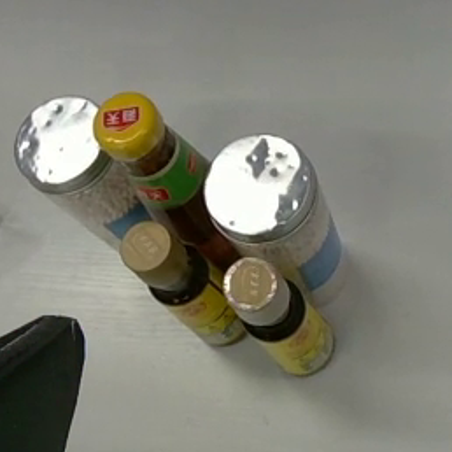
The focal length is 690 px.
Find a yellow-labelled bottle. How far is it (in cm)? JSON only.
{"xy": [172, 268], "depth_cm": 35.3}
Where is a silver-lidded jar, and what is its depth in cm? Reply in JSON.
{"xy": [60, 158], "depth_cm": 38.0}
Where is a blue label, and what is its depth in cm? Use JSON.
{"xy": [317, 272], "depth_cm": 40.4}
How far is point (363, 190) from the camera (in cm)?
49.4
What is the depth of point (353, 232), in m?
0.484
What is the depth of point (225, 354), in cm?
47.2
